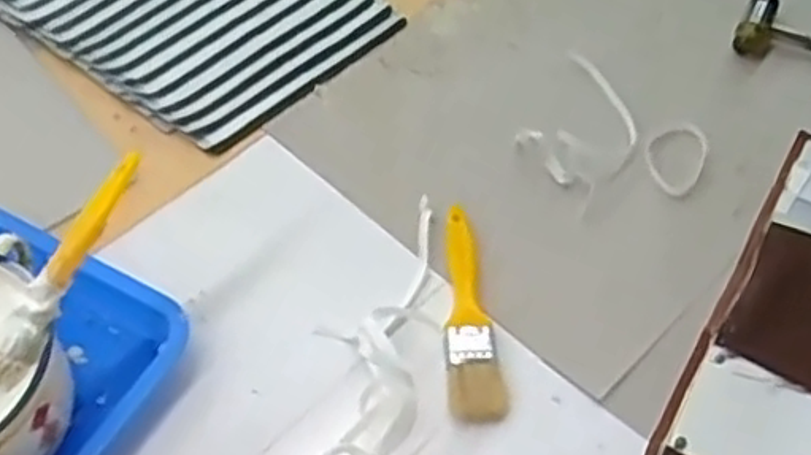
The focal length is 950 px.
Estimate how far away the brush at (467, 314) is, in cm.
68.5
